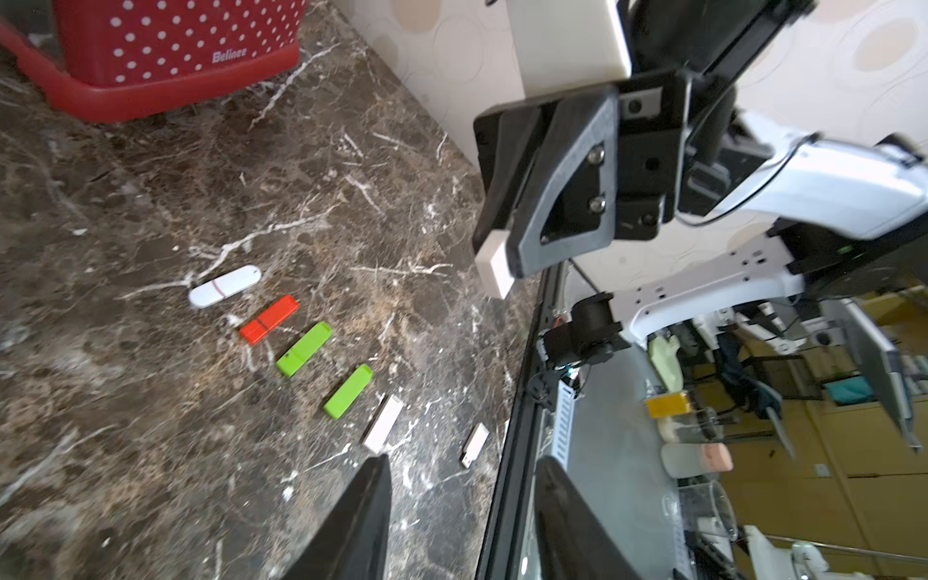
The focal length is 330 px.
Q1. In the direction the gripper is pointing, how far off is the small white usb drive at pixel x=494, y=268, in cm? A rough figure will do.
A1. 4 cm.

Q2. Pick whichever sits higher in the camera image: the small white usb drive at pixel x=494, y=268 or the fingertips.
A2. The small white usb drive at pixel x=494, y=268.

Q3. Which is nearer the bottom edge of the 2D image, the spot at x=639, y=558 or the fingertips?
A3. The spot at x=639, y=558.

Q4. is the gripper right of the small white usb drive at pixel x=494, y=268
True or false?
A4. False.

